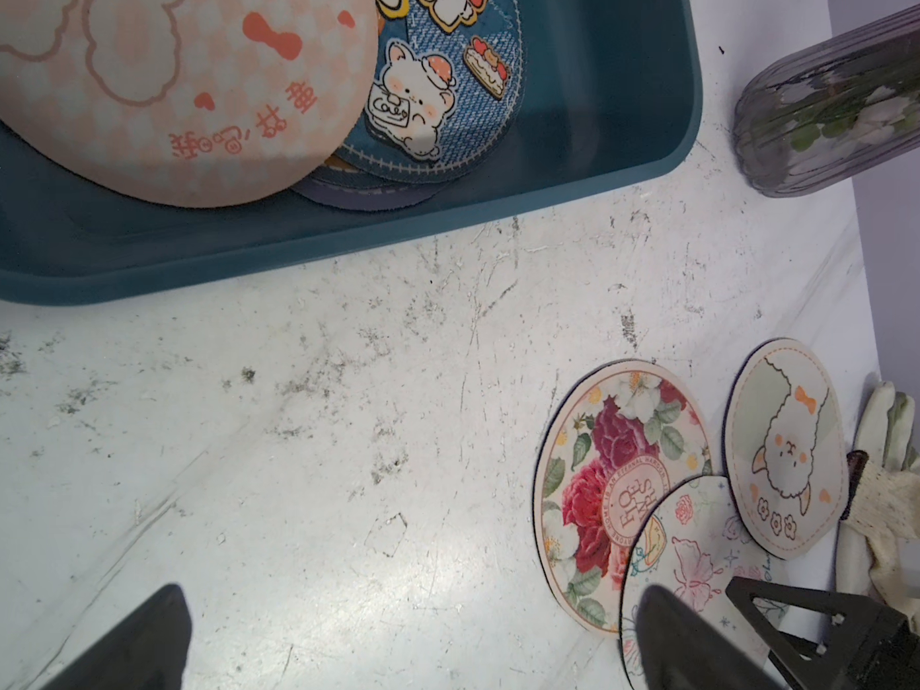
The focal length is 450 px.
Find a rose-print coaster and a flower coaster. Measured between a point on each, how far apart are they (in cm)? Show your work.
Rose-print coaster: at (625, 442), depth: about 31.4 cm
Flower coaster: at (696, 547), depth: about 34.0 cm
Offset in the image plane: about 10.4 cm
Depth offset = 34.0 - 31.4 = 2.6 cm
Straight-line distance = sqrt(offset in the image plane^2 + depth offset^2) = sqrt(10.4^2 + 2.6^2) = 10.7 cm
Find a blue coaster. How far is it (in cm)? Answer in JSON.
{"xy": [445, 95], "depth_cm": 24.5}
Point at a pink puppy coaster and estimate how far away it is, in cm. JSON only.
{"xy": [185, 81], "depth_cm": 19.0}
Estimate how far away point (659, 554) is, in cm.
32.4
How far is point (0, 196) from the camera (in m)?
0.170
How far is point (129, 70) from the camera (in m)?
0.183
